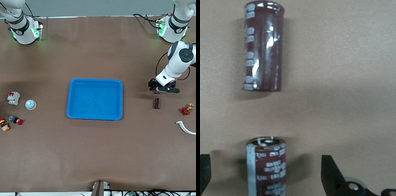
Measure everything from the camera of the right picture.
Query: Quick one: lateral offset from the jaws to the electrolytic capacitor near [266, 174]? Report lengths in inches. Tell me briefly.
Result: 0.1 inches to the right to line up with the electrolytic capacitor near [266, 174].
